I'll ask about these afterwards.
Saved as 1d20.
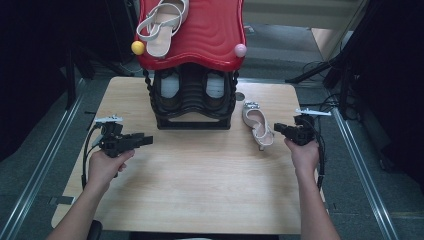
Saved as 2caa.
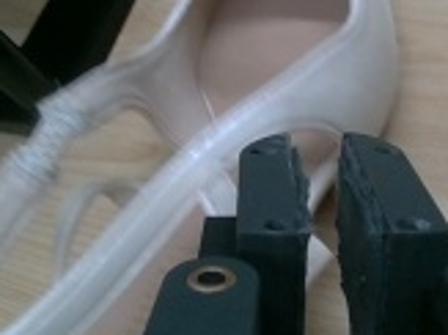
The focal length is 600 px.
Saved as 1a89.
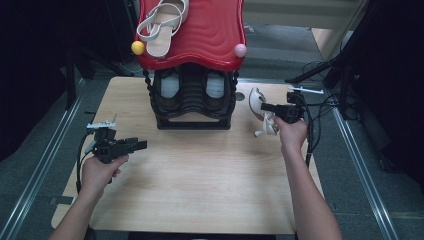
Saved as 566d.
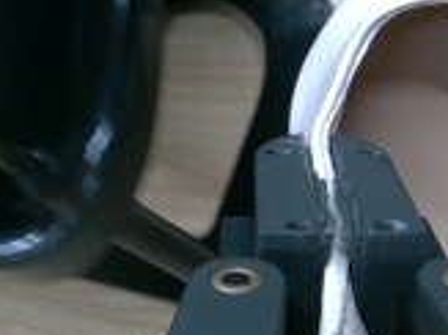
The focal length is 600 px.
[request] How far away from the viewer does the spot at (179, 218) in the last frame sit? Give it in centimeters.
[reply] 31.2 cm.
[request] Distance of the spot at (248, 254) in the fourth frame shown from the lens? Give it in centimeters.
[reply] 9.0 cm.
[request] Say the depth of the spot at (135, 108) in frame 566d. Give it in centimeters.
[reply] 18.4 cm.
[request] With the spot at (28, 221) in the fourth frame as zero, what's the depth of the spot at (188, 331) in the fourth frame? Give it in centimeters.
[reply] -13.3 cm.
